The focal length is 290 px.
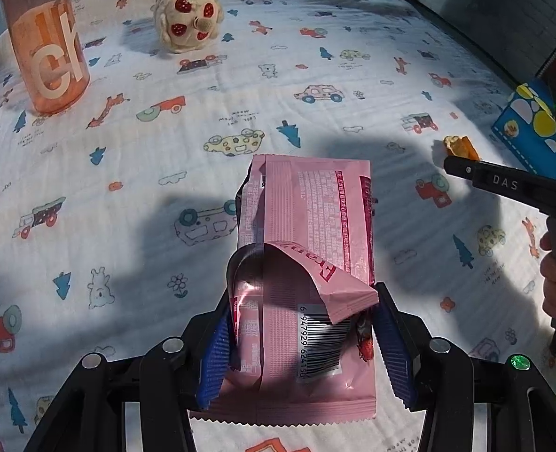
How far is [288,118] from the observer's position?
0.816ft

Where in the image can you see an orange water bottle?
[40, 25]

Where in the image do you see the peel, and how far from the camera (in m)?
(460,146), 0.246 m

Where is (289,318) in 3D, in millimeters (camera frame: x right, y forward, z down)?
(4, 105, 34)

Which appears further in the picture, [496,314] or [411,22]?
[411,22]

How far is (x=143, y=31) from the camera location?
30.4 centimetres

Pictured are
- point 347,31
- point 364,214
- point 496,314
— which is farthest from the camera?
point 347,31

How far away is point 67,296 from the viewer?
153mm

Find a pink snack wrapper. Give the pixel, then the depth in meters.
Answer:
[305,250], 0.106 meters

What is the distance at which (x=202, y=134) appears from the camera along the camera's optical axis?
22.7 centimetres

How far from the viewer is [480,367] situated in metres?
0.063

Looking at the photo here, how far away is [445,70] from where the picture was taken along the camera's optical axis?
365 millimetres

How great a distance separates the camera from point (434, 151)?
0.855ft

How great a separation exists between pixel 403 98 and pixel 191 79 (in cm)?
24.1

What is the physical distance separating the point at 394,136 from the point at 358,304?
216 mm

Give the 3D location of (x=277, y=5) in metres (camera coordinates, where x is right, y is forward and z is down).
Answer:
(-0.012, 0.386, -0.369)

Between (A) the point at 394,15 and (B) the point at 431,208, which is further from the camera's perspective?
(A) the point at 394,15

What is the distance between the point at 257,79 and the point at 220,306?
0.247 metres

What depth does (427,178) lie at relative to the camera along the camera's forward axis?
240mm

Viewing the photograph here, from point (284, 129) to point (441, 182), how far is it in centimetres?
15.5

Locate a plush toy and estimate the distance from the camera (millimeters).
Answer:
(188, 18), 236 millimeters
